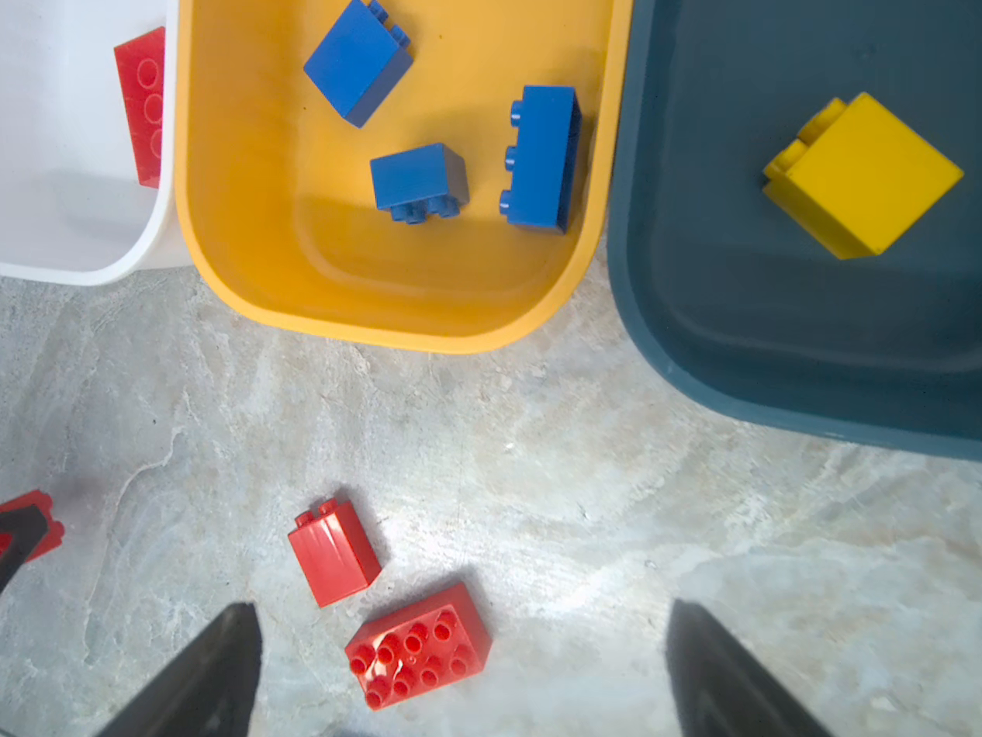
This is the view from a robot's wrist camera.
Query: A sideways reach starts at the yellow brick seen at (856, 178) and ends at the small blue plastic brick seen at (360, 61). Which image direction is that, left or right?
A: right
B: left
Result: B
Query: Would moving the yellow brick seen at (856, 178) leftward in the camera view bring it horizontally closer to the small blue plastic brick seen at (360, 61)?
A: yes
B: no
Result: A
